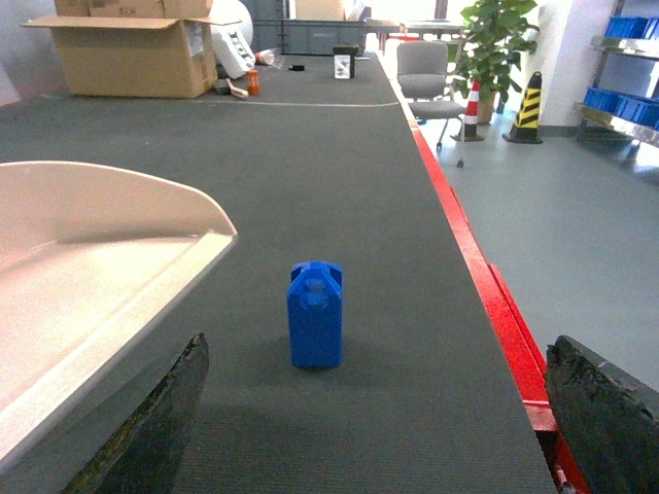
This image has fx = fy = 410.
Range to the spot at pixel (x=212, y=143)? about 1011 millimeters
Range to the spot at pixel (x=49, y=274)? about 302 millimeters
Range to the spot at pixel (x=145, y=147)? about 972 millimeters
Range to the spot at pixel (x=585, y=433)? about 86 millimeters
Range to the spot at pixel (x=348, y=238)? about 600 millimeters
